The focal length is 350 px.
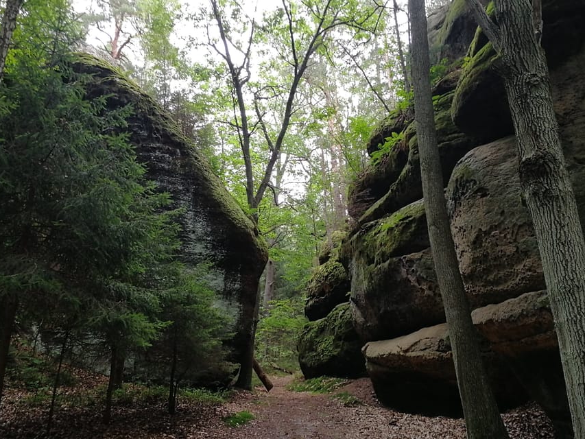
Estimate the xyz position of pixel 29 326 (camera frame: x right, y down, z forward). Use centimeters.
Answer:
(-466, 189, 599)

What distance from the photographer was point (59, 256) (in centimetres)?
583

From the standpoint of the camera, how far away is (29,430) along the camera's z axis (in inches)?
228

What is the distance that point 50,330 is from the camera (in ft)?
20.4

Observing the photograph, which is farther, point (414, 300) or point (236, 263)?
point (236, 263)

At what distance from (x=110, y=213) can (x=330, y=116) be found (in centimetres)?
1420

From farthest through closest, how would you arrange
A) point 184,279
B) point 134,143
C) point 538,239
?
point 134,143
point 184,279
point 538,239

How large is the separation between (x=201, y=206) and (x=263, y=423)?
731 centimetres

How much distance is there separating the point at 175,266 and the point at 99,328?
2249 mm

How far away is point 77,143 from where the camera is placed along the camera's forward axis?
19.4ft

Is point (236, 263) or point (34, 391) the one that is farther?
point (236, 263)

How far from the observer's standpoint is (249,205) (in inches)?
618

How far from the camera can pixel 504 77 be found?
15.6ft

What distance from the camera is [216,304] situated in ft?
39.5

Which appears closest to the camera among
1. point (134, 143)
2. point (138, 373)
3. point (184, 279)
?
point (184, 279)

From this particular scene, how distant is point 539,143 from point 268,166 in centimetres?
1208

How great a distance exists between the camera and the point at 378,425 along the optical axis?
7.72 m

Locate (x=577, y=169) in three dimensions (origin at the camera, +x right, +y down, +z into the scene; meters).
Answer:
(4.28, -0.75, 5.40)

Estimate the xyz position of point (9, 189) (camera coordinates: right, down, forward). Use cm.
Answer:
(-439, -46, 524)

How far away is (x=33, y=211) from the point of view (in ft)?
18.1

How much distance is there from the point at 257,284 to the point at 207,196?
3.91 metres

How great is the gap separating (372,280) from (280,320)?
347 inches

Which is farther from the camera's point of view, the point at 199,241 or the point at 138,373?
the point at 199,241
